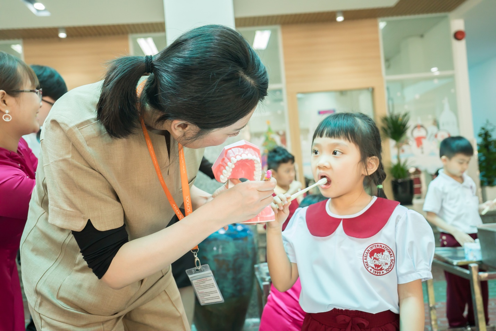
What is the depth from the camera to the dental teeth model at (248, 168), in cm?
120.9
